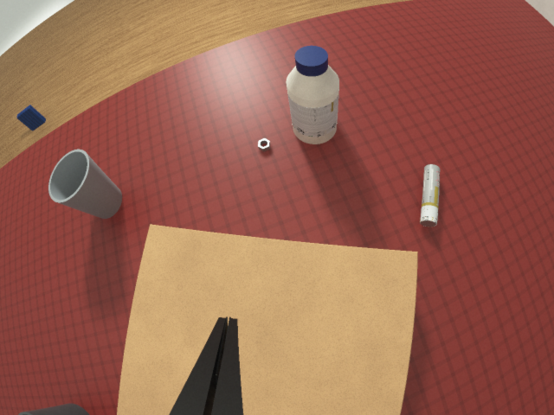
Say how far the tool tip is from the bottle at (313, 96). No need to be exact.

About 215 mm.

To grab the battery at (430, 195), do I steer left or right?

Right.

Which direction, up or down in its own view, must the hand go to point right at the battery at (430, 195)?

Up.

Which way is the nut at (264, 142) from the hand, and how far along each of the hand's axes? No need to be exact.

Right: 17 mm; up: 72 mm; forward: 242 mm.

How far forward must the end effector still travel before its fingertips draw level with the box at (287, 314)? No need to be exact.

About 84 mm.

